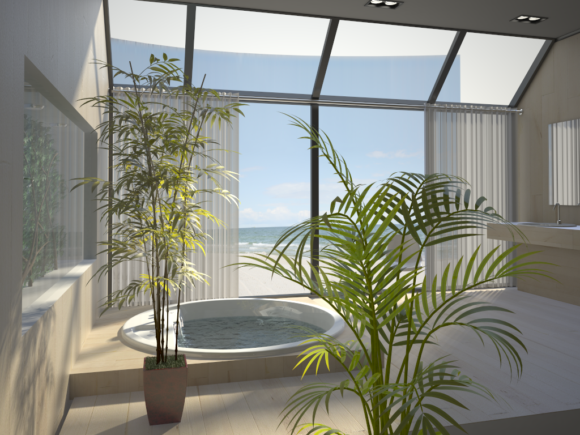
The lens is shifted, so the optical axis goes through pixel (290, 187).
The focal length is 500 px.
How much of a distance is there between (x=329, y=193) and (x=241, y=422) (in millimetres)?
13580

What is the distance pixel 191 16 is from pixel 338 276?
370cm

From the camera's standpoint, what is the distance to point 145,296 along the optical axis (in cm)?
478

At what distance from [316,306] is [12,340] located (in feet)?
9.25

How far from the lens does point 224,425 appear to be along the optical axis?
2336 millimetres

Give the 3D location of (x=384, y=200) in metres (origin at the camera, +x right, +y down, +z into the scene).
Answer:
(0.32, 0.04, 1.70)

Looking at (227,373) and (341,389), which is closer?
(341,389)

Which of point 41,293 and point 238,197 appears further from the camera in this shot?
point 238,197

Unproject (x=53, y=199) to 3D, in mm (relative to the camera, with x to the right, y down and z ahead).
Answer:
(-1163, 57, 2466)

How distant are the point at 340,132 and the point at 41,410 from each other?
47.1 ft

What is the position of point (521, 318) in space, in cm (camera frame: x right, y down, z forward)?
(203, 115, 441)

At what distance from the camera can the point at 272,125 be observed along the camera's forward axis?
15707 millimetres

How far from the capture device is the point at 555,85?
5357mm

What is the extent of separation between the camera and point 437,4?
4.41 meters

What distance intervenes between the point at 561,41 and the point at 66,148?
498cm

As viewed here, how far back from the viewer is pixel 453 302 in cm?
146

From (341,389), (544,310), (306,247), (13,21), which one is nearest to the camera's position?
(341,389)

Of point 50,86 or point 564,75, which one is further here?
point 564,75

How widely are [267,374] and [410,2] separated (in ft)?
10.7

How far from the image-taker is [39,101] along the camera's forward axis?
7.12 ft

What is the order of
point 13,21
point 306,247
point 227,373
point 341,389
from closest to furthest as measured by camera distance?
point 341,389, point 13,21, point 227,373, point 306,247

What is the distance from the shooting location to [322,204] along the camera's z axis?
1582 cm

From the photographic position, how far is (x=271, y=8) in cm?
449
